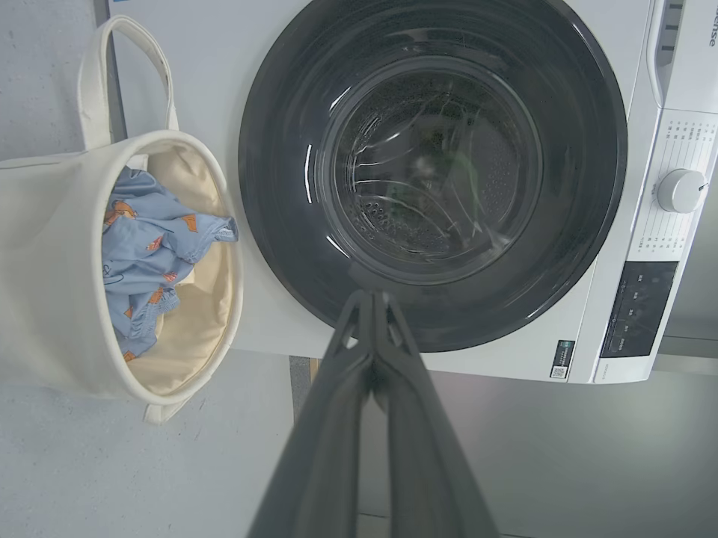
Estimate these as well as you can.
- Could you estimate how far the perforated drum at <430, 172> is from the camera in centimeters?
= 50.9
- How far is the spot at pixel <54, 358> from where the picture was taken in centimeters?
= 34.2
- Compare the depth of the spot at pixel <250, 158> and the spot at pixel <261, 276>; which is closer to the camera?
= spot at pixel <250, 158>
